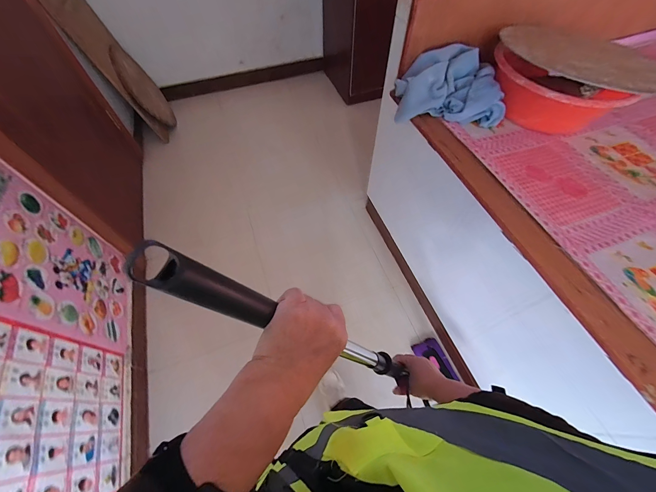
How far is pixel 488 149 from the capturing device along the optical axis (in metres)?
0.92

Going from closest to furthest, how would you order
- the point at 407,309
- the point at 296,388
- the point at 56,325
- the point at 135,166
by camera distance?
the point at 296,388, the point at 56,325, the point at 407,309, the point at 135,166

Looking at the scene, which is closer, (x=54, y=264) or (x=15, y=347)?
(x=15, y=347)

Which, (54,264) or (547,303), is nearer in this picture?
(547,303)

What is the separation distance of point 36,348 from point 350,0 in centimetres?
252.6

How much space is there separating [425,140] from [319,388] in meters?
1.03

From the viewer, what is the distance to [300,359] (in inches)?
9.48

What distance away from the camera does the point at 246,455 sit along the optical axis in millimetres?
201

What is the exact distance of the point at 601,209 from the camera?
30.39 inches

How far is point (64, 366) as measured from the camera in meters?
0.87

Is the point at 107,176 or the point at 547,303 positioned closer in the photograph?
the point at 547,303

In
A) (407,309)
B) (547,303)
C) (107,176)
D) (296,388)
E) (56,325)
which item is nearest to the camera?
(296,388)

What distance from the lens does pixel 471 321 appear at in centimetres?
100.6

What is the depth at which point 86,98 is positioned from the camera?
160.3cm

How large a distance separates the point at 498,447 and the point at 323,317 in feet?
0.61

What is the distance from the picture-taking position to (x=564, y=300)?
2.036ft

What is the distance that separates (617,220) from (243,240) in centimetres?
220.4

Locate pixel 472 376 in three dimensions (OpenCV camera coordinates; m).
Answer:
(0.596, 0.540, 1.157)

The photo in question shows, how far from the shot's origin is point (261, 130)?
2.53 metres

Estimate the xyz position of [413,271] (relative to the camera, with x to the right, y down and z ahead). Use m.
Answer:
(0.418, 0.126, 1.363)

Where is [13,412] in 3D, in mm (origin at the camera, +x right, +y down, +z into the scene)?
(-782, 414, 695)

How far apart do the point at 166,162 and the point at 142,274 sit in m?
1.04

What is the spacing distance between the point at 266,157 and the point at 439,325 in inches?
75.21
